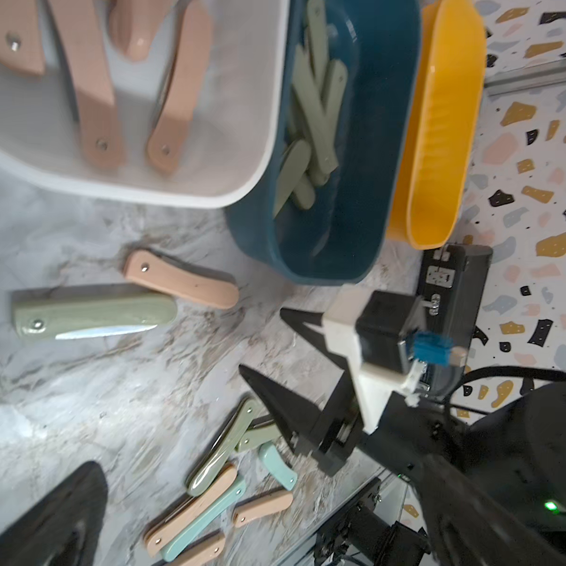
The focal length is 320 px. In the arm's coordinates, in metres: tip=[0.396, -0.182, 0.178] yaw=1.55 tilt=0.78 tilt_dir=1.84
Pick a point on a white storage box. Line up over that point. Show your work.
White storage box: at (5, 112)
Spot straight below the gripper: (93, 327)
Error right in the image ≈ -0.026 m
Error up in the image ≈ 0.113 m
Image right, in the arm's axes = (cos(yaw), sin(yaw)) = (cos(1.55), sin(1.55)) = (0.021, 1.000)
Image up, in the arm's axes = (-sin(yaw), cos(yaw)) = (-1.000, 0.021)
Move = error right × image right + error up × image up = -0.026 × (0.021, 1.000) + 0.113 × (-1.000, 0.021) = (-0.114, -0.024) m
Target = tip + move = (0.396, -0.182) + (-0.114, -0.024) = (0.282, -0.206) m
Length of the move = √((-0.114)² + (-0.024)²) = 0.116 m
Already lined up (within 0.02 m)? 0.116 ≥ 0.02, so no
